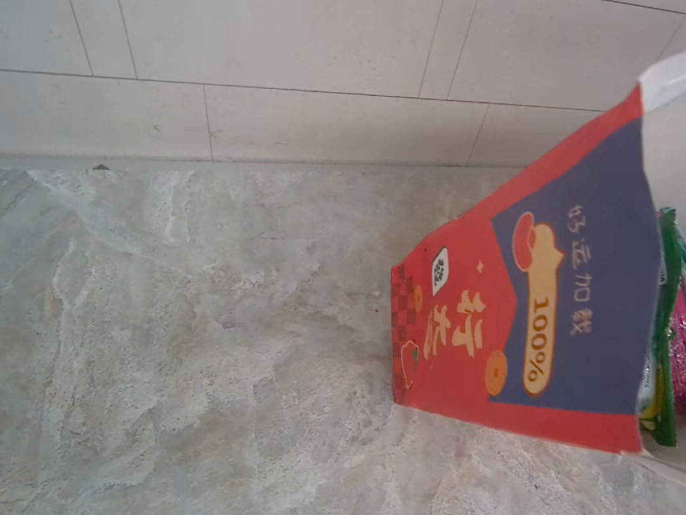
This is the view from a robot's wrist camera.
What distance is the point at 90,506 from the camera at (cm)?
about 29.4cm
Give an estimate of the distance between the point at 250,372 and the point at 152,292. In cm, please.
about 11.0cm
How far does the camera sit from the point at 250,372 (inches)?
about 14.1in
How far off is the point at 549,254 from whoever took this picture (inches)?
about 6.5in
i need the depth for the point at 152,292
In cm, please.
about 39.3cm
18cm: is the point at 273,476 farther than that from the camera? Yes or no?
yes
